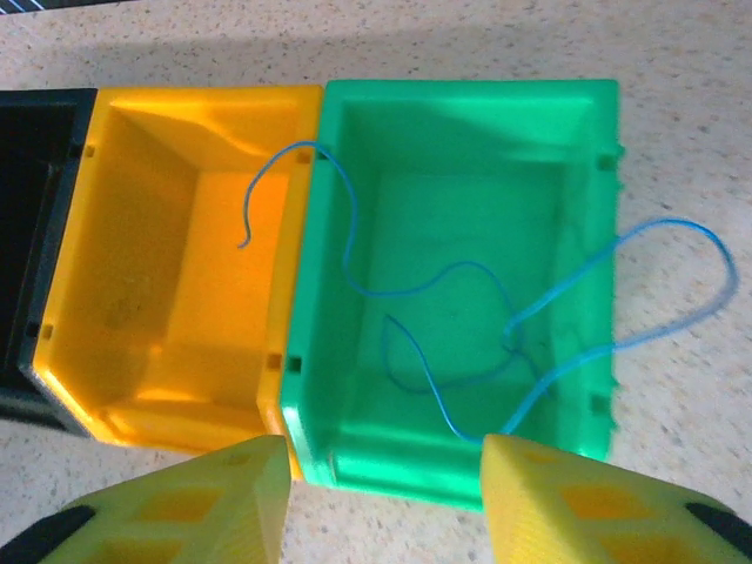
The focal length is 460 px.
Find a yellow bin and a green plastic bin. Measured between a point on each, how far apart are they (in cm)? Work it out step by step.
Yellow bin: at (162, 335), depth ≈ 27.5 cm
Green plastic bin: at (489, 173), depth ≈ 25.3 cm
Difference across the image ≈ 21.2 cm
Depth difference = 27.5 − 25.3 = 2.2 cm
Distance = √(difference across the image² + depth difference²) = √(21.2² + 2.2²) = 21.3 cm
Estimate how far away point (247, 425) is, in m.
0.224
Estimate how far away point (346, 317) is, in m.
0.224
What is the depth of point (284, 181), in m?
0.283
